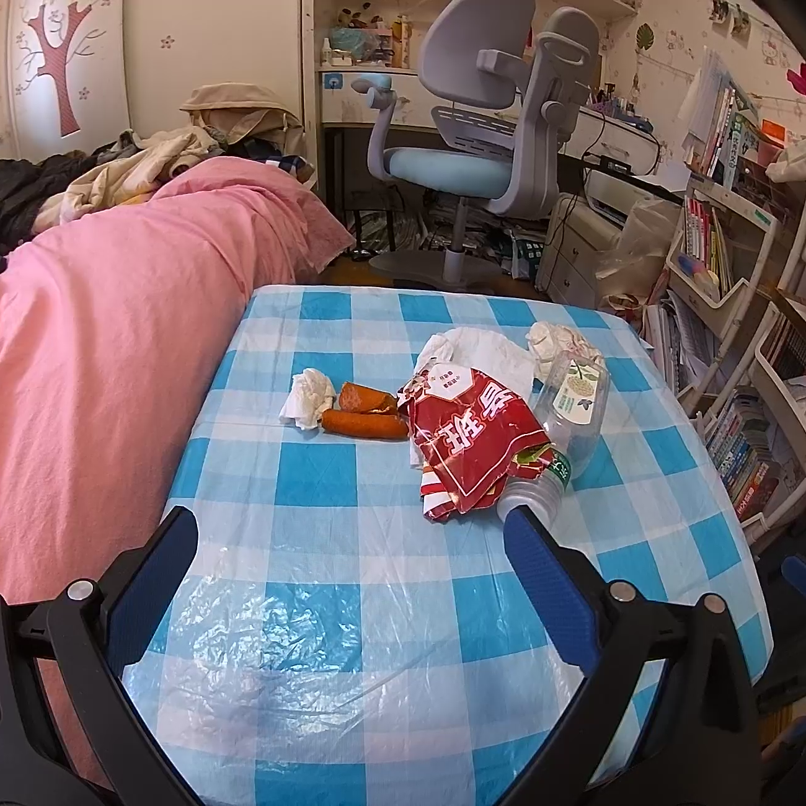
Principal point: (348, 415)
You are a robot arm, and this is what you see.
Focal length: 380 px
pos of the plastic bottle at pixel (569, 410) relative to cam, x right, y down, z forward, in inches 6.1, 0.2, 9.3
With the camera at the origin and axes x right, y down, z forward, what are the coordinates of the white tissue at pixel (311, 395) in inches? -1.1, -0.2, 11.8
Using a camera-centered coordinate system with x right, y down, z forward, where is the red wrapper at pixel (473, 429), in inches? 3.4, 0.7, 10.0
